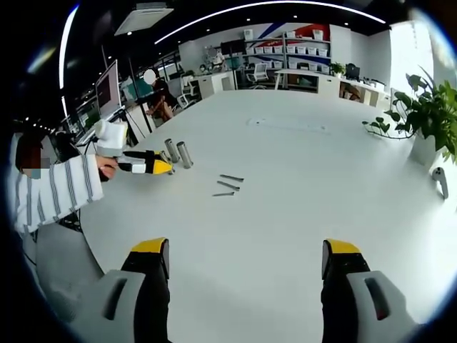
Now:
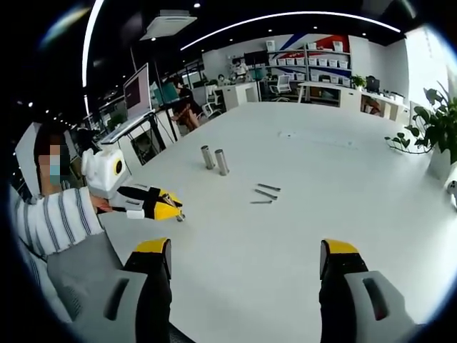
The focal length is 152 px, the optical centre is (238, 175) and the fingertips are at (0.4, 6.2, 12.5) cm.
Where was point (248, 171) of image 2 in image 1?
[213, 162]
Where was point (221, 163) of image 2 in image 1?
[184, 156]
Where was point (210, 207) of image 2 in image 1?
[172, 202]
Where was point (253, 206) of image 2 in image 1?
[215, 199]
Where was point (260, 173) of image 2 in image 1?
[226, 163]
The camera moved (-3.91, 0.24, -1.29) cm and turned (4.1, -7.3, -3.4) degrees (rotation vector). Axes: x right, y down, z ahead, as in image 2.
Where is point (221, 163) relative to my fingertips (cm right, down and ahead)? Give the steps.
Match in image 1: (184, 156)
Lens distortion: too large to triangulate
Depth by eye ≈ 36.0 cm
Right of the camera = (x - centre x) * depth / focal length = (221 - 238) * 36.0 / 152 = -4.0 cm
Down from the camera = (y - centre y) * depth / focal length = (163 - 175) * 36.0 / 152 = -2.8 cm
From the fingertips = (right, down, depth) - fingertips = (-4.0, -2.8, 36.0) - (0.4, 6.2, 12.5) = (-4.4, -9.0, 23.5) cm
If I closed now, would that point be between the fingertips? no
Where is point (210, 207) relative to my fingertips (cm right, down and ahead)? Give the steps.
Match in image 1: (172, 202)
Lens distortion: too large to triangulate
Depth by eye ≈ 29.9 cm
Right of the camera ≈ -5.7 cm
Down from the camera ≈ 6.5 cm
From the fingertips = (right, down, depth) - fingertips = (-5.7, 6.5, 29.9) - (0.4, 6.2, 12.5) = (-6.1, 0.3, 17.4) cm
If I closed now, would that point be between the fingertips? no
